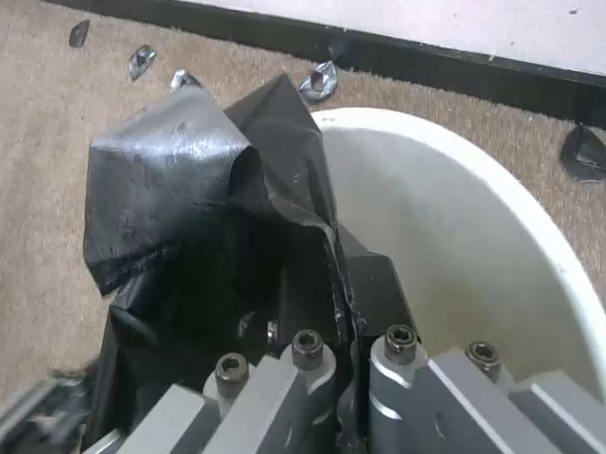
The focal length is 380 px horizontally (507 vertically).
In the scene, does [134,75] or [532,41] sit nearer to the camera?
[532,41]

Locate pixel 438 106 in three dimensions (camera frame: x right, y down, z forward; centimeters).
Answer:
(19.3, -12.9, 54.2)

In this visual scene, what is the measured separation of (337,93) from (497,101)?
22.7 cm

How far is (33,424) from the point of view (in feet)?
0.644

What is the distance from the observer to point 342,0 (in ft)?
1.738

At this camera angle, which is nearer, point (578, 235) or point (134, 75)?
point (578, 235)

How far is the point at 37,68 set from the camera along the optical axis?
830 mm

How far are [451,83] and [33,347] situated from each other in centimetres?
74.3

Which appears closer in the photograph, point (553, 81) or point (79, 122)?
point (553, 81)

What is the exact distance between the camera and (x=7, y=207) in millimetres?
740

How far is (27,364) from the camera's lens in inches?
24.30

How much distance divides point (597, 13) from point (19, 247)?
922 millimetres

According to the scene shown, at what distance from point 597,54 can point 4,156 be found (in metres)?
1.032

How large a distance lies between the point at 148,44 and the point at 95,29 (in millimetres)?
161

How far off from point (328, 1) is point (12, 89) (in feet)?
2.474

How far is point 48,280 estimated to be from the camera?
657 millimetres

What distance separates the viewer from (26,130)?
784mm

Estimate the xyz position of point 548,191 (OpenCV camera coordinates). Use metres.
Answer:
(0.305, -0.033, 0.469)

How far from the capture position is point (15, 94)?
82.9 centimetres

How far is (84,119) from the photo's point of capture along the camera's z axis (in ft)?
2.431

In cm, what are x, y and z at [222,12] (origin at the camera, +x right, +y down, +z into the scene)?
(-13.7, -27.6, 64.9)
